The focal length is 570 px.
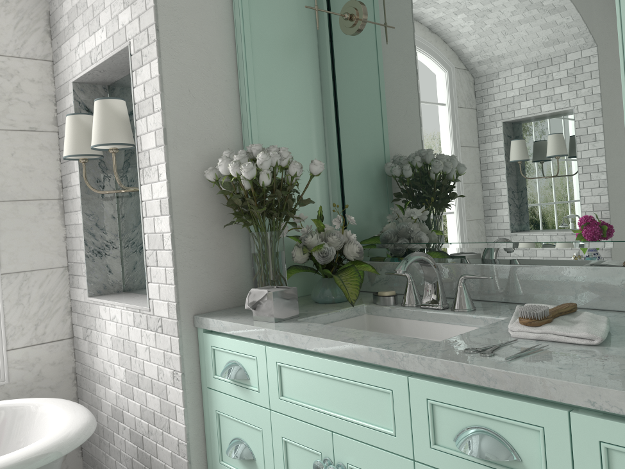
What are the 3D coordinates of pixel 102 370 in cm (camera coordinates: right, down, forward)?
(-103, 66, 281)

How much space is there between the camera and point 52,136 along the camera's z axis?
3036 millimetres

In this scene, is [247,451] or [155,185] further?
[155,185]

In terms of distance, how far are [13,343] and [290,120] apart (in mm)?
1815

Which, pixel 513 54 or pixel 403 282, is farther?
pixel 403 282

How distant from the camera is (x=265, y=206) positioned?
80.7 inches

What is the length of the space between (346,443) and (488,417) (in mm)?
499

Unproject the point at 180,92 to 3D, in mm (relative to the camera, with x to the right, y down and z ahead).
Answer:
(-517, -554, 2201)

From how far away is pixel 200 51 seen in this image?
89.0 inches

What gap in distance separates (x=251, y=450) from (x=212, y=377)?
0.31 metres

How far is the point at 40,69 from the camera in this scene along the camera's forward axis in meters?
3.00

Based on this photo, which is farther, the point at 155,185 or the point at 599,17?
the point at 155,185

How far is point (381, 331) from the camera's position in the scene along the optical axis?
215 cm

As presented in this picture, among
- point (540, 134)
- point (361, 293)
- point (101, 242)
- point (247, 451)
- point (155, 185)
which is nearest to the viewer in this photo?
point (540, 134)

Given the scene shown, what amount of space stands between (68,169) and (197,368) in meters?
1.40

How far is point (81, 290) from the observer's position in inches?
116

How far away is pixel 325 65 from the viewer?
101 inches

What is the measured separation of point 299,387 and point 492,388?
26.3 inches

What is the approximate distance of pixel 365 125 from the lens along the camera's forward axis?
2.44m

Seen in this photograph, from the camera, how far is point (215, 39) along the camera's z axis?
2.31m

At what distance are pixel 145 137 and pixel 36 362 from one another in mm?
1478

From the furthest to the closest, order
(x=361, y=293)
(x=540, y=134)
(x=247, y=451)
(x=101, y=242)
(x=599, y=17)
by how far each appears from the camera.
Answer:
(x=101, y=242) > (x=361, y=293) > (x=247, y=451) > (x=540, y=134) > (x=599, y=17)

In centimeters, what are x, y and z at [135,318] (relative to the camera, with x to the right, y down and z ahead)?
(-76, 36, 246)
